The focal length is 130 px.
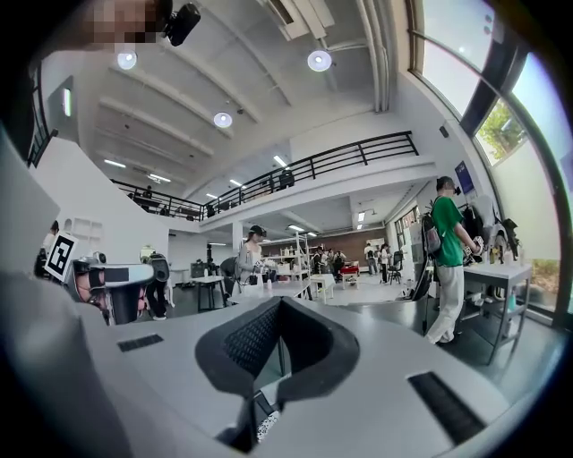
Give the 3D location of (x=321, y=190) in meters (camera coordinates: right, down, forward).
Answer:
(0.866, -0.915, 2.857)

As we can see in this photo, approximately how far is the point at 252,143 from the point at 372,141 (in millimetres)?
4016

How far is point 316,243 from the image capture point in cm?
675.0

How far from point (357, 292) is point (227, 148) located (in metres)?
7.50

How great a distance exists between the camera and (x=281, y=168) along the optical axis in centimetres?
374.3

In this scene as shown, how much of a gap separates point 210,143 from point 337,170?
565.8 centimetres

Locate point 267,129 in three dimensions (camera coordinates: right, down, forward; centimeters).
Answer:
(-56.2, -375.1, 419.9)

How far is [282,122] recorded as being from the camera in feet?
12.81

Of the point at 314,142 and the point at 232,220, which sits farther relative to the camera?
the point at 232,220

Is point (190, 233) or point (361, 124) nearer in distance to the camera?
point (361, 124)

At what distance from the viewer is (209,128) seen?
434.7 cm

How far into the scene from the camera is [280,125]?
394.5 centimetres

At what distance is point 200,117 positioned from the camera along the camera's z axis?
378.4cm

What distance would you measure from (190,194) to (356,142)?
8164 millimetres

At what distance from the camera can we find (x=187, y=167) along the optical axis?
6103 mm

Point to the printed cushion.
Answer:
[260,428]

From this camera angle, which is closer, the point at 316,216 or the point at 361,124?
the point at 361,124

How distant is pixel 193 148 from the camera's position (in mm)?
5050
